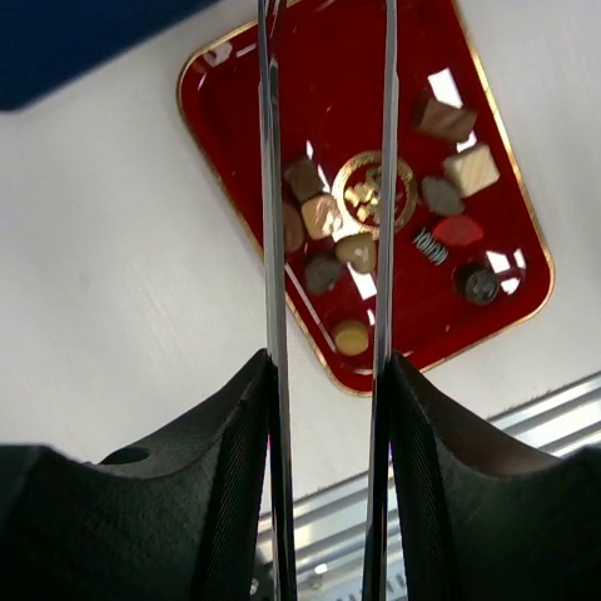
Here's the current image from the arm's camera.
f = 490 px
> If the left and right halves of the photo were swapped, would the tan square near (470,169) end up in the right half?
No.
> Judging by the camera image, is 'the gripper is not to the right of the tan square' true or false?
True.
